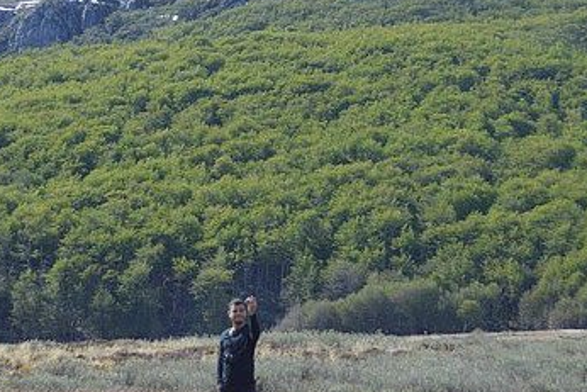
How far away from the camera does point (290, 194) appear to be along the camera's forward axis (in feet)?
253

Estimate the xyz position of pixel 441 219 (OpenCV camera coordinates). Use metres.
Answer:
(10.75, 1.70, 73.12)

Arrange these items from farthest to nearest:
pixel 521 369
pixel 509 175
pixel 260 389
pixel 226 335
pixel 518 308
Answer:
pixel 509 175, pixel 518 308, pixel 521 369, pixel 260 389, pixel 226 335

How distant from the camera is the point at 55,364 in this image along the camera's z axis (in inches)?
1122

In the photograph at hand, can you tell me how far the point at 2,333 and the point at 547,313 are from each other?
36.8 m

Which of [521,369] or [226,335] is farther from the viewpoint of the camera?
[521,369]

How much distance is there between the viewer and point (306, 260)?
7056 cm

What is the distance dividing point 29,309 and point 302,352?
37.9 metres

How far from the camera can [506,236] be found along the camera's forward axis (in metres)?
69.4

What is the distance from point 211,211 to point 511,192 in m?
22.5

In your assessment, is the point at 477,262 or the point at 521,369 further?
the point at 477,262

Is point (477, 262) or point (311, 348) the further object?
point (477, 262)

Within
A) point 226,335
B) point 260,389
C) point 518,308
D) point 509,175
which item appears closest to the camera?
point 226,335

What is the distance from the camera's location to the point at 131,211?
76.6 meters

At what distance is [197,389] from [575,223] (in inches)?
2012

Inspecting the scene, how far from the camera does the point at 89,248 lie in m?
71.6

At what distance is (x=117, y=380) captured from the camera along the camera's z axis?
2441cm

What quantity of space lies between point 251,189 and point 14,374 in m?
53.5

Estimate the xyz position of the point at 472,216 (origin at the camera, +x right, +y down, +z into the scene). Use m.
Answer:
(12.75, 1.42, 71.97)

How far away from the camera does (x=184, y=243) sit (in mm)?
72467

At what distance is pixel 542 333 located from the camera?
50.6 meters

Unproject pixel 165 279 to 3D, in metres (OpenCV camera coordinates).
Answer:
(-9.20, 5.96, 71.03)

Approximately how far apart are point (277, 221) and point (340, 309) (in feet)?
41.4
